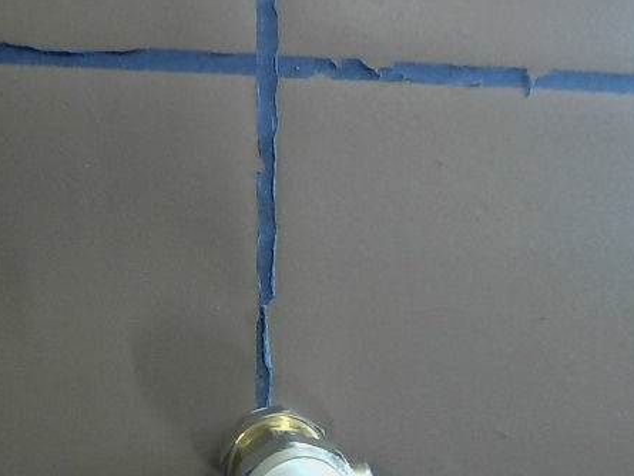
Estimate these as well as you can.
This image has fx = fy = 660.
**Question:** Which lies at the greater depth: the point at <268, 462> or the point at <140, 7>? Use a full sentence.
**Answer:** Of the point at <268, 462> and the point at <140, 7>, the more remote from the camera is the point at <140, 7>.

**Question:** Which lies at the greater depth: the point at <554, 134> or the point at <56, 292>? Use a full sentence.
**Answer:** Of the point at <554, 134> and the point at <56, 292>, the more remote from the camera is the point at <554, 134>.

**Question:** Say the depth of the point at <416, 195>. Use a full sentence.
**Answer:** Looking through the camera, the point at <416, 195> is about 30.1 cm away.

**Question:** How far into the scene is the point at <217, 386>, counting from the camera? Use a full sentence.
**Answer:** Seen from the camera, the point at <217, 386> lies at a depth of 28.2 cm.

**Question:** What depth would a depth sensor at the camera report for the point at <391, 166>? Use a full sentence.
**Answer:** From the lens, the point at <391, 166> is about 30.0 cm away.

